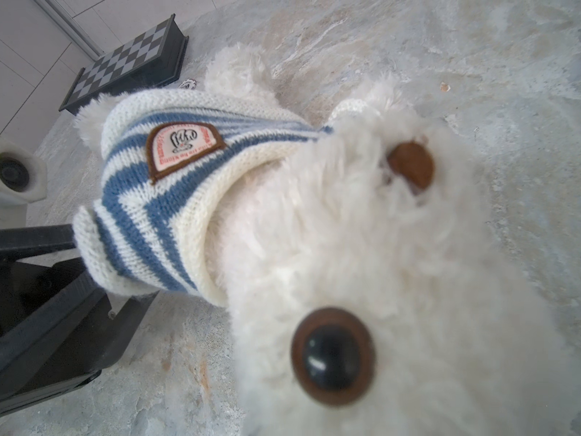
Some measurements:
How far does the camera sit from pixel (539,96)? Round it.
19 centimetres
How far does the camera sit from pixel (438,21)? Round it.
27 centimetres
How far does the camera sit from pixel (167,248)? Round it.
8 centimetres
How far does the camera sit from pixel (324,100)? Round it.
28 centimetres
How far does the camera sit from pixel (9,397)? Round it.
10 centimetres
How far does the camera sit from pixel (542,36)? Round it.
22 centimetres
